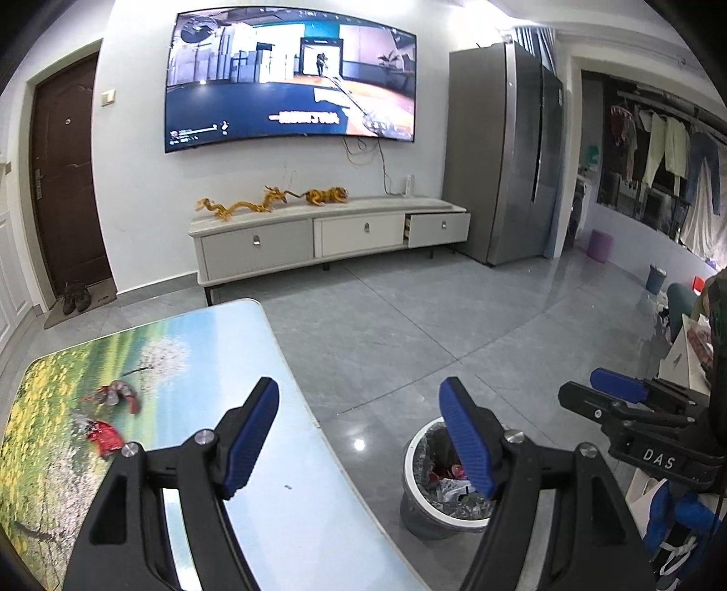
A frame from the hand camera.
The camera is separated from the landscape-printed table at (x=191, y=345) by 36.5 cm.
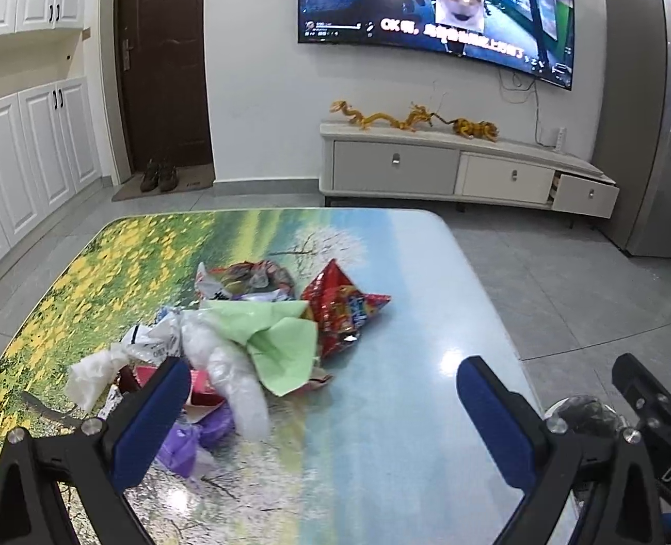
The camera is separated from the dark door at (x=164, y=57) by 162.6 cm.
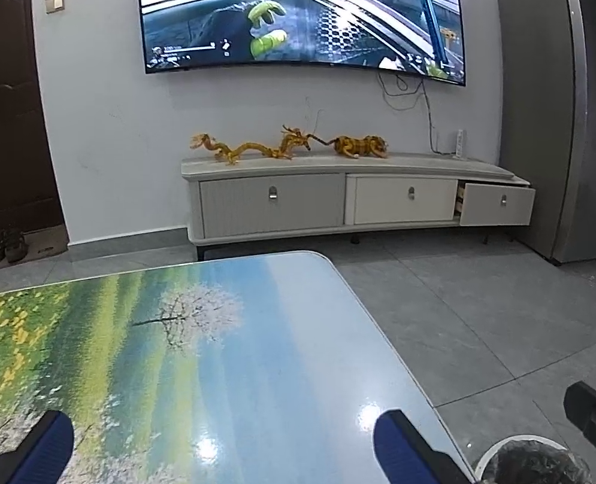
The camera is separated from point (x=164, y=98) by 139.8 cm.
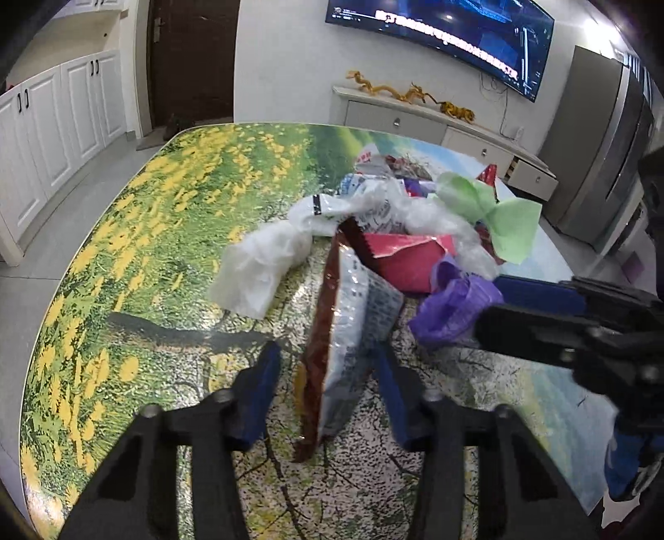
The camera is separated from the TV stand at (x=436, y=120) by 110.2 cm.
